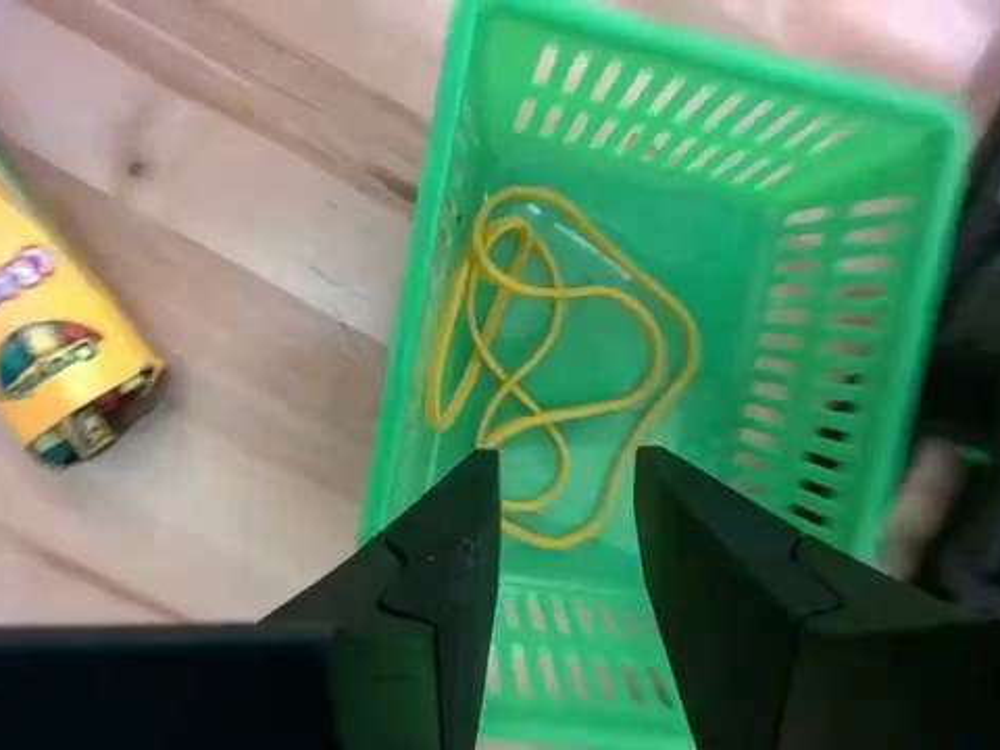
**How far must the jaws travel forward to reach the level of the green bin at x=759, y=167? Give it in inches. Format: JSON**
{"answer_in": 3.6}

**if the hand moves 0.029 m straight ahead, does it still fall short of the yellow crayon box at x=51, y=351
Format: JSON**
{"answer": true}

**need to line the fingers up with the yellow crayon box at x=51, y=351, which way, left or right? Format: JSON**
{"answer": "left"}

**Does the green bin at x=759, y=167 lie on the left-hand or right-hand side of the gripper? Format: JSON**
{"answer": "right"}

